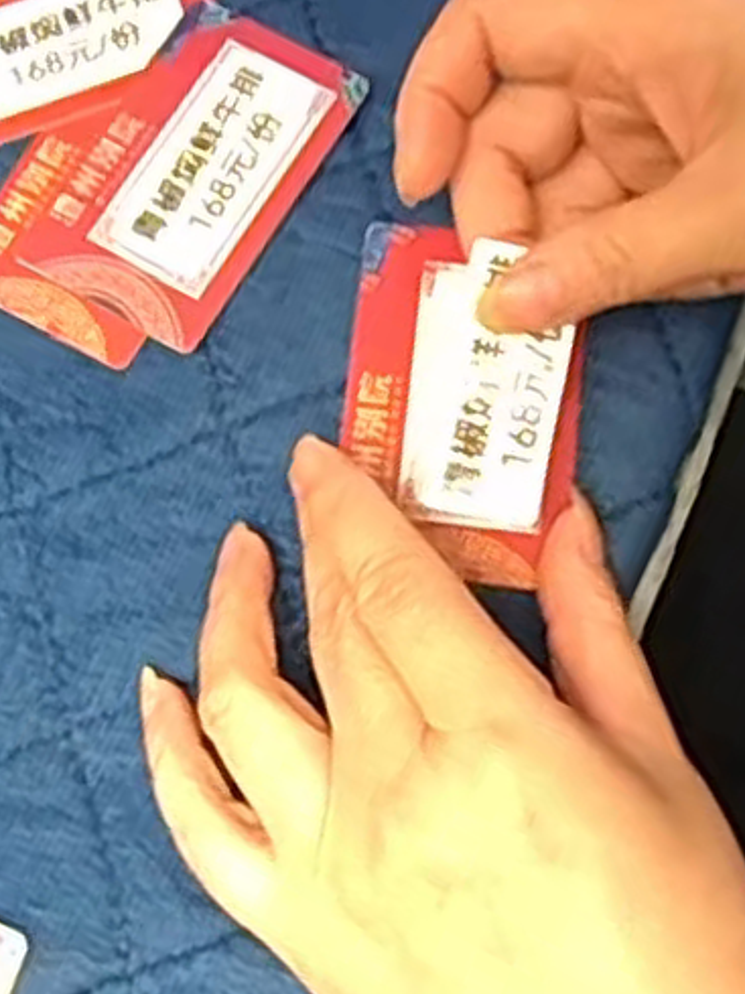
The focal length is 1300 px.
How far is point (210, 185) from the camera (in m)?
0.322
